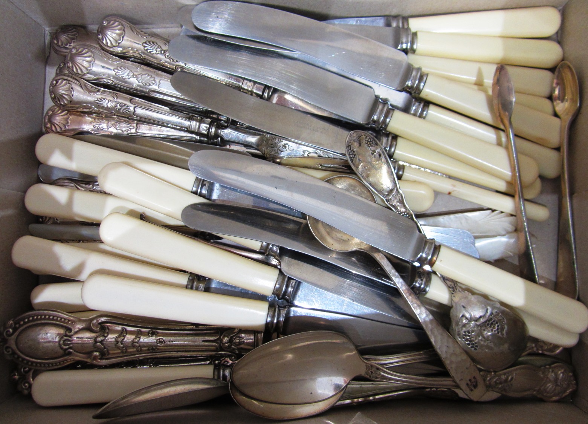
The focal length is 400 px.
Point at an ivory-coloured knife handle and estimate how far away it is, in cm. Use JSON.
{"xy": [171, 302], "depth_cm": 21.4}
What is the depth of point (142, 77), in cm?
25.3
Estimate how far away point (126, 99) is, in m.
0.25
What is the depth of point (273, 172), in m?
0.21
